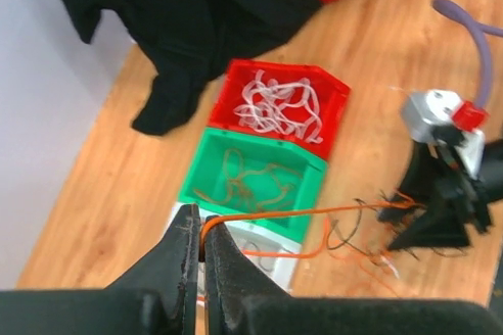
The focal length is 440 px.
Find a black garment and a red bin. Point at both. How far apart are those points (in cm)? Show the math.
Black garment: pixel (210, 10), depth ≈ 74.6 cm
Red bin: pixel (281, 101), depth ≈ 67.5 cm
Difference in the image plane ≈ 19.7 cm
Depth difference = 74.6 − 67.5 = 7.1 cm
Distance = √(difference in the image plane² + depth difference²) = √(19.7² + 7.1²) = 20.9 cm
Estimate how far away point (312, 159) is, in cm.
60.7
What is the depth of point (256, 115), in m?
0.660
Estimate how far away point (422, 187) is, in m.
0.456
